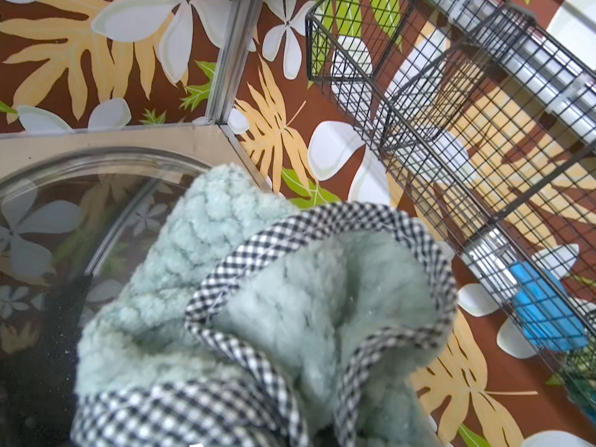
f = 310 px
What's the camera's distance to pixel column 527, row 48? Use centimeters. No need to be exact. 29 cm
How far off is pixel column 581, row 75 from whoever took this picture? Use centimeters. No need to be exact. 27 cm
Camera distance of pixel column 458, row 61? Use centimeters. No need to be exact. 36 cm
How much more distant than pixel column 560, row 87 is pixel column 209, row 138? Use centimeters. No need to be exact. 36 cm
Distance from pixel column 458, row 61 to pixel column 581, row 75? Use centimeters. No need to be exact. 12 cm
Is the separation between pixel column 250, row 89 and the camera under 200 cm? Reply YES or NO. YES
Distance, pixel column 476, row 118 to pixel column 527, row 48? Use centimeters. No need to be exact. 8 cm
